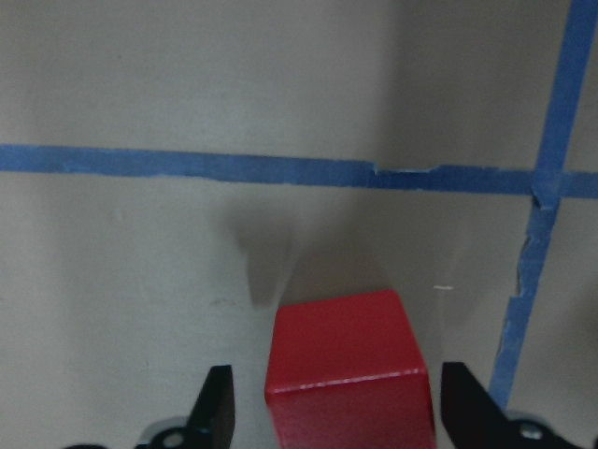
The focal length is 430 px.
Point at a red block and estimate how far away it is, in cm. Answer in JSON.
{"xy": [348, 387], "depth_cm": 12.8}
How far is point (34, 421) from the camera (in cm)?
19.5
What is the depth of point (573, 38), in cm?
13.9
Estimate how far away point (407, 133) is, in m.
0.15
